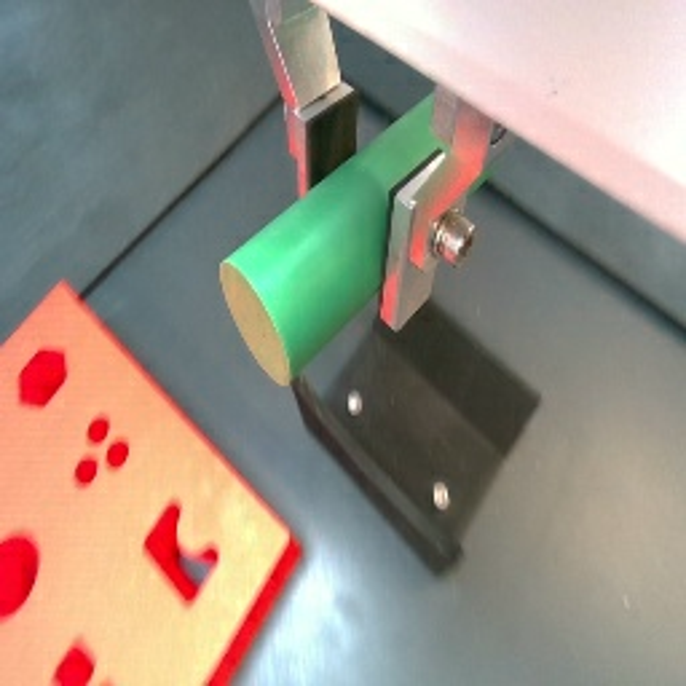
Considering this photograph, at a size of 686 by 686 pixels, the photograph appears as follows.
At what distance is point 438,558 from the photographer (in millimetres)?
232

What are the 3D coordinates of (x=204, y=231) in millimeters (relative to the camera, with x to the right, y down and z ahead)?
(-118, -78, 381)

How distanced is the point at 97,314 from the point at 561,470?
376mm

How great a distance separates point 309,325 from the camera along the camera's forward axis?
0.126m

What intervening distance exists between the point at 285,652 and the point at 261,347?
19.0cm

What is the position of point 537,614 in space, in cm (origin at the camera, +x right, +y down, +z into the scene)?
(12.5, 12.4, 25.6)

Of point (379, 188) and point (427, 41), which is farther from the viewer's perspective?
point (379, 188)

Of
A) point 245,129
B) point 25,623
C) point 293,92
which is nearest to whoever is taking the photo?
point 293,92

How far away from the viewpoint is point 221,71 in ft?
1.287

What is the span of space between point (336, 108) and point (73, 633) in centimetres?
24.5

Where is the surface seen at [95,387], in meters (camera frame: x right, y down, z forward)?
(-0.160, 0.021, 0.279)

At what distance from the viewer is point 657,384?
29.9 centimetres

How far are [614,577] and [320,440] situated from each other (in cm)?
19.8

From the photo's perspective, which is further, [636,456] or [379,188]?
[636,456]

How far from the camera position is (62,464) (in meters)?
0.261

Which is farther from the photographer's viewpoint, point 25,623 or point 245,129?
point 245,129

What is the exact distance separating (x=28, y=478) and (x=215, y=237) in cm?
19.8

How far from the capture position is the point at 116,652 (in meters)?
0.223

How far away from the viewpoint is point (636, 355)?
12.14 inches

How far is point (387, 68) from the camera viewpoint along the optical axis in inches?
15.66

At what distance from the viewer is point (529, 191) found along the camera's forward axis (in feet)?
1.139

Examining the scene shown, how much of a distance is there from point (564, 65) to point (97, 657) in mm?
276

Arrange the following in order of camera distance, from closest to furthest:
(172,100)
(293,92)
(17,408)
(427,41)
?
(427,41) → (293,92) → (17,408) → (172,100)
